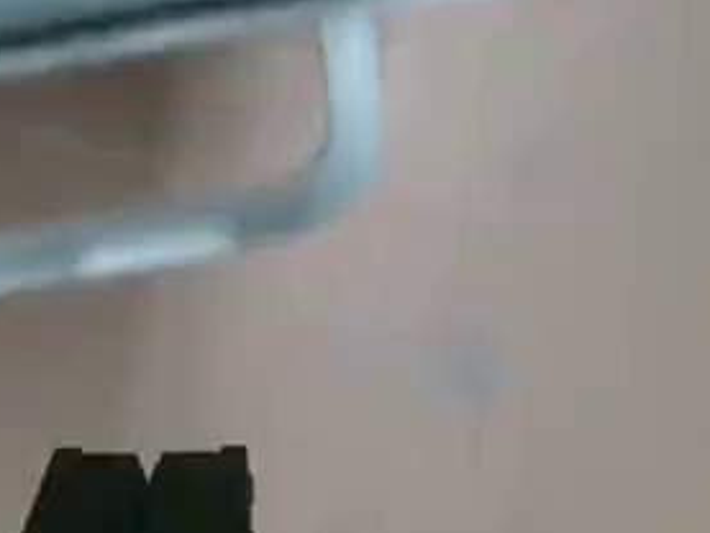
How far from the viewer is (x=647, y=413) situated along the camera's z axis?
0.433 meters

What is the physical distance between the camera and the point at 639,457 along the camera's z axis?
437mm

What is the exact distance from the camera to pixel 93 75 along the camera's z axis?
0.379 meters

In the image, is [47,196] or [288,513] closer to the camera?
[47,196]

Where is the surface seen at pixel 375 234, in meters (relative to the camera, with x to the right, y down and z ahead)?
(0.007, -0.013, 0.405)

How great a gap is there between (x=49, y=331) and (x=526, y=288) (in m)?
0.196

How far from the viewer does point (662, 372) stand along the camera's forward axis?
16.92 inches

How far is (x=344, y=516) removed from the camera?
43.1 cm

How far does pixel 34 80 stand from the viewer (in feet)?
1.236

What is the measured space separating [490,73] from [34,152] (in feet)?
0.603

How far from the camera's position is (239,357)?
1.349 ft

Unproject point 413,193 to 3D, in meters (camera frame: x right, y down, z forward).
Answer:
(0.023, -0.030, 0.403)

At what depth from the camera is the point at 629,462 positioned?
43.7 cm

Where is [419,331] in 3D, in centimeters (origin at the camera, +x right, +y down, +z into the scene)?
(2.5, 2.6, 41.6)

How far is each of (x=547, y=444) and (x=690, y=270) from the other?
0.301ft

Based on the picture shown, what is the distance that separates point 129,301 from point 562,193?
17.9 cm

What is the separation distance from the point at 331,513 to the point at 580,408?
0.112 meters

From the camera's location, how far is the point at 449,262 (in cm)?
41.1

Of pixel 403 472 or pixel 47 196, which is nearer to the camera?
pixel 47 196

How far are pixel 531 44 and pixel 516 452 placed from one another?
0.550ft
